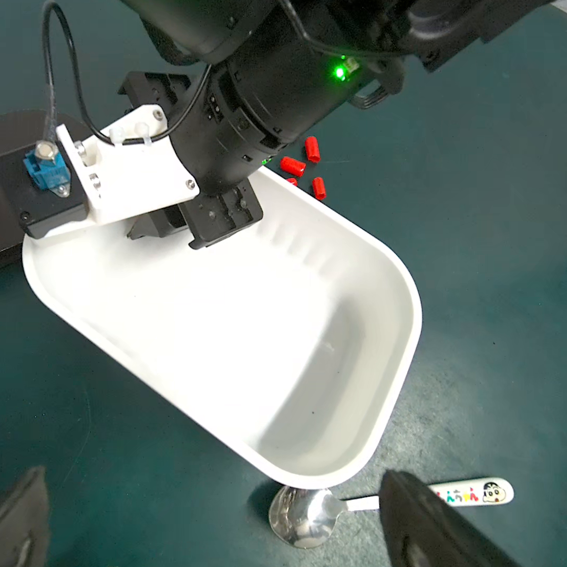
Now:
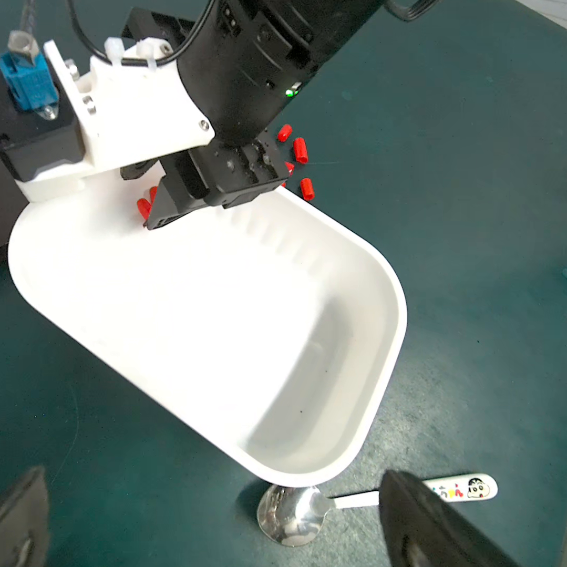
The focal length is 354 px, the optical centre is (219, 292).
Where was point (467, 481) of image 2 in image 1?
[483, 485]
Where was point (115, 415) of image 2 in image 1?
[127, 414]
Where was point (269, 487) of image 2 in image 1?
[281, 488]
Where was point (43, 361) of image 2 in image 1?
[56, 360]
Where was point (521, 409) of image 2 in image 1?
[537, 412]
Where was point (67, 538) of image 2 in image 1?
[80, 536]
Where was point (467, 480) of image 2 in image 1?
[483, 483]
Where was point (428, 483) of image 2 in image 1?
[440, 486]
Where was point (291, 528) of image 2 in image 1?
[303, 530]
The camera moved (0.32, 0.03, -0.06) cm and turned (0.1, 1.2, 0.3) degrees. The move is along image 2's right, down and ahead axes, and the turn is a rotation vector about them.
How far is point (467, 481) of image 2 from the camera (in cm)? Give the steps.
In image 1: (483, 485)
Lens distortion: small, but non-square pixels can throw off triangulation
Estimated depth ≈ 25.3 cm
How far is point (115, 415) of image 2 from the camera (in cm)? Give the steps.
In image 1: (127, 414)
Lens distortion: small, but non-square pixels can throw off triangulation
Estimated depth ≈ 24.6 cm
